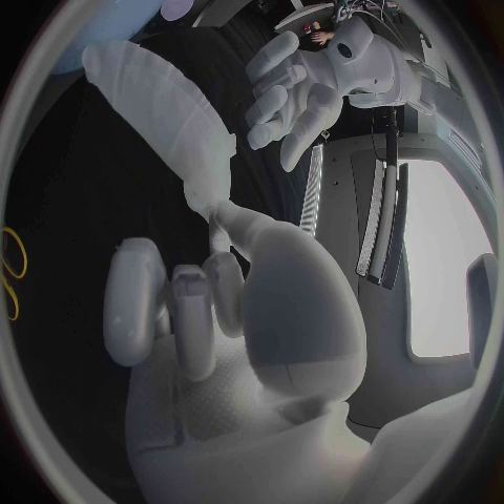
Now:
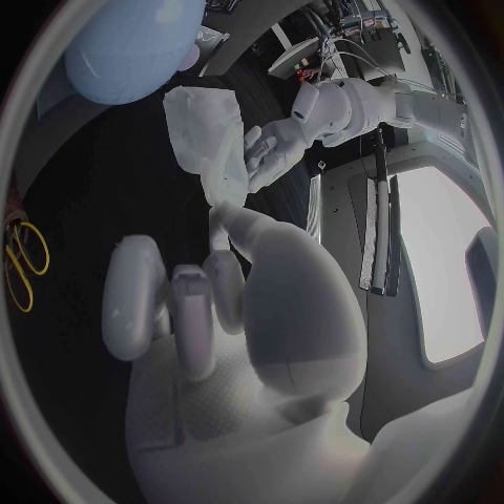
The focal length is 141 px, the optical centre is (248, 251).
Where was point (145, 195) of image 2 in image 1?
[132, 160]
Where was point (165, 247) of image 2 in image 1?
[154, 215]
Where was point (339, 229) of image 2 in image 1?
[338, 204]
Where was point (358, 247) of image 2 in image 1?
[355, 228]
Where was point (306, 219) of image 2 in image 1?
[304, 189]
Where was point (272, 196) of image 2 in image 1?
[271, 162]
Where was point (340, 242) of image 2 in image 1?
[338, 217]
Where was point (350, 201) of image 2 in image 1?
[351, 177]
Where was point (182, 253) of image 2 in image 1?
[172, 220]
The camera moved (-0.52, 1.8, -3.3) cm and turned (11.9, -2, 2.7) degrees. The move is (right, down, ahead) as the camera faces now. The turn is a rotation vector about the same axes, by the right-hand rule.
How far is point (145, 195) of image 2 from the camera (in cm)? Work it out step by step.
In image 1: (132, 160)
Lens distortion: too large to triangulate
Depth ≈ 46.0 cm
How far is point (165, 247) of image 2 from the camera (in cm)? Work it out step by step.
In image 1: (154, 215)
Lens distortion: too large to triangulate
Depth ≈ 51.7 cm
